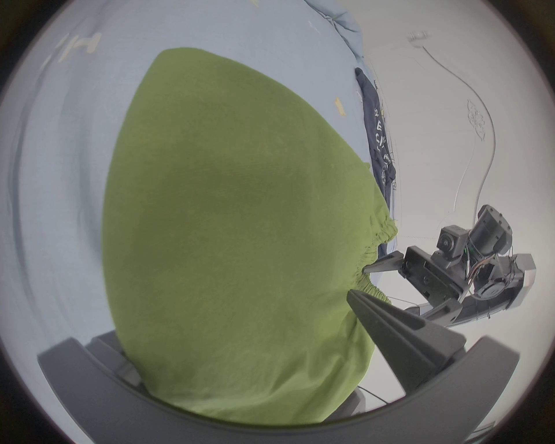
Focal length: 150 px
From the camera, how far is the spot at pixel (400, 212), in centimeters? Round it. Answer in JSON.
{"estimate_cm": 65}
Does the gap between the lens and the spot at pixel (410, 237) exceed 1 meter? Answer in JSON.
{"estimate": false}
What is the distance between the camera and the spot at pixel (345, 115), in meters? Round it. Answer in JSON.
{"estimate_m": 0.22}
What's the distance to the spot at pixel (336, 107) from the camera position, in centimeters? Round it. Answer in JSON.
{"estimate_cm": 20}
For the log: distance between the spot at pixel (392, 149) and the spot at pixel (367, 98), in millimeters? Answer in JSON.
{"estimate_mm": 470}
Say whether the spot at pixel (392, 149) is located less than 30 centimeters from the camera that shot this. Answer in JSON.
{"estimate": false}
